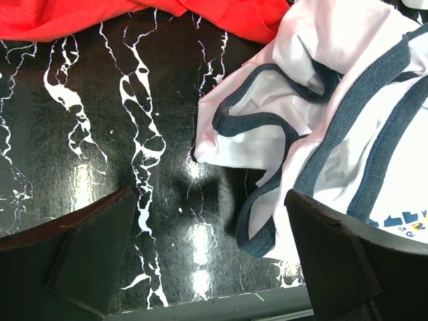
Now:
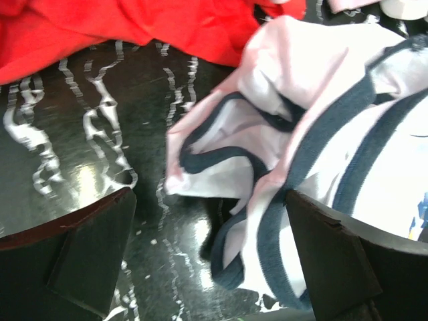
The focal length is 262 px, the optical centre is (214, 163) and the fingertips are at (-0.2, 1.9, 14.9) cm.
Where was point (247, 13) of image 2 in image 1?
out of view
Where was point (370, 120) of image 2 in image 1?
[398, 92]
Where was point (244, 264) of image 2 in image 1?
[276, 228]
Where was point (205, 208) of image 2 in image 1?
[231, 180]
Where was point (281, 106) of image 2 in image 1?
[313, 77]
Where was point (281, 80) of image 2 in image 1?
[317, 48]
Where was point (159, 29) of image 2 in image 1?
[194, 1]
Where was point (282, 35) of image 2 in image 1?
[323, 2]
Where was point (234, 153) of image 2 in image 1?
[267, 121]
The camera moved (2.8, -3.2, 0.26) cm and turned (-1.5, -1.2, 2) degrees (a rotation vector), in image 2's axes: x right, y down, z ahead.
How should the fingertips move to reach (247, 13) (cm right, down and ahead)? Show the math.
In image 1: out of view, so can't triangulate
Depth ≈ 22.9 cm
Right of the camera = (x - centre x) · depth / focal length = (247 - 214) · 22.9 / 262 = 2.9 cm
Down from the camera = (y - centre y) · depth / focal length = (13 - 163) · 22.9 / 262 = -13.1 cm
Offset = (right, down, depth) - fingertips = (2.9, -13.1, 22.9) - (-0.2, 1.9, 14.9) = (3.1, -15.0, 8.0) cm
If I closed now, would that point be between the fingertips? no
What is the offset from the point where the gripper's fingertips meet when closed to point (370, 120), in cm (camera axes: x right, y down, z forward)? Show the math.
In image 1: (398, 92)
Lens distortion: small
Without the rotation = (398, 92) rotated by (1.5, 1.2, -2) degrees = (405, 77)
Shift in y = 77 - 120 = -43 px
Pixels from centre = 77 - 163 = -86 px
Depth = (focal length · move down - pixels from centre · move ahead) / shift = (262 · (-3.2) - (-86) · 0.26) / (-43) = (-838.4 - (-22.36)) / (-43) = -816.04 / (-43) = 19.0 cm
Right of the camera = (x - centre x) · depth / focal length = (370 - 214) · 19.0 / 262 = 11.3 cm
Down from the camera = (y - centre y) · depth / focal length = (120 - 163) · 19.0 / 262 = -3.1 cm
Offset = (right, down, depth) - fingertips = (11.3, -3.1, 19.0) - (-0.2, 1.9, 14.9) = (11.5, -5.0, 4.1) cm
If I closed now, would that point be between the fingertips? no
